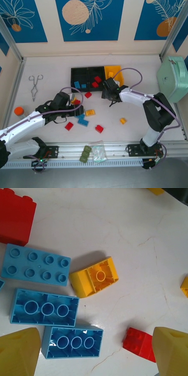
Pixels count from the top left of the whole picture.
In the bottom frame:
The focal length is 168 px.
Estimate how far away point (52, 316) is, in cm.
17.0
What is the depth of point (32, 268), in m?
0.16
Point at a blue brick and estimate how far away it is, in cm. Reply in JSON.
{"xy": [72, 342], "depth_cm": 18.1}
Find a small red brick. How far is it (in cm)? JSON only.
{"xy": [139, 342], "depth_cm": 22.2}
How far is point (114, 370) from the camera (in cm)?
23.3
